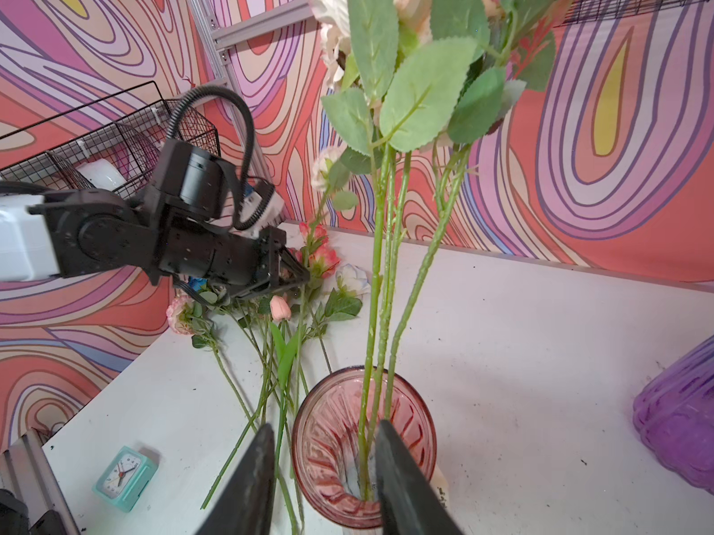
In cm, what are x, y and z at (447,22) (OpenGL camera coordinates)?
(4.3, 11.3, -15.4)

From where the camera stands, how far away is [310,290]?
2.058 feet

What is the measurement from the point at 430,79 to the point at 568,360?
45.6cm

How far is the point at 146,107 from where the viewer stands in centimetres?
55.8

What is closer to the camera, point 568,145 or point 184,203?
point 184,203

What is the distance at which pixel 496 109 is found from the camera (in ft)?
0.526

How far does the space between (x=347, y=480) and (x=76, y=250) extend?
0.890 ft

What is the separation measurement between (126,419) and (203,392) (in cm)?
14.6

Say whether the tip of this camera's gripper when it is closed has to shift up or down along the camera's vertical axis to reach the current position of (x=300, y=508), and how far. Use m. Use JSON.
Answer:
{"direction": "down", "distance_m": 0.227}

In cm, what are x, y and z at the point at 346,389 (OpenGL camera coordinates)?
(-1.1, -9.2, -24.1)

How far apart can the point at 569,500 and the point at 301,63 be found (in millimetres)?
779

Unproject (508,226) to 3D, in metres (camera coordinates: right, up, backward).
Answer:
(0.288, 0.076, -0.629)

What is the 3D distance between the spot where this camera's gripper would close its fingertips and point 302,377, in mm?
418

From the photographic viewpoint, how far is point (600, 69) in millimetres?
450

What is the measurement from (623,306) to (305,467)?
1.747ft

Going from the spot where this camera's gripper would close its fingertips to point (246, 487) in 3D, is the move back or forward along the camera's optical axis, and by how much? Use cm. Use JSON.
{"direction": "back", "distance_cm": 2.8}

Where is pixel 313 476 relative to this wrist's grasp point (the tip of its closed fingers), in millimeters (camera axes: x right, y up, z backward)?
(-17, -81, -106)

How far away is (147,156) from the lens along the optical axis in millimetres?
582

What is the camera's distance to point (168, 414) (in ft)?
1.581

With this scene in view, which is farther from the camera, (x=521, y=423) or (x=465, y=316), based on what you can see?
(x=465, y=316)

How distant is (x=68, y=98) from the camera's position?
471mm

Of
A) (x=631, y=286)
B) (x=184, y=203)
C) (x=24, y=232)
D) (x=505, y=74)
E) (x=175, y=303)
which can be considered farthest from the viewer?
(x=175, y=303)

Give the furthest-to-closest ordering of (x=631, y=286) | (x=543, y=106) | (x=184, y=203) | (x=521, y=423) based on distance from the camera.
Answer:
(x=631, y=286), (x=543, y=106), (x=521, y=423), (x=184, y=203)

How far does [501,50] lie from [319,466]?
0.858 feet

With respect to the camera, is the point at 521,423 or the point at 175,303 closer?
the point at 521,423

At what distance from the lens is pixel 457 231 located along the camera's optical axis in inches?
27.08

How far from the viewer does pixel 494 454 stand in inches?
15.03
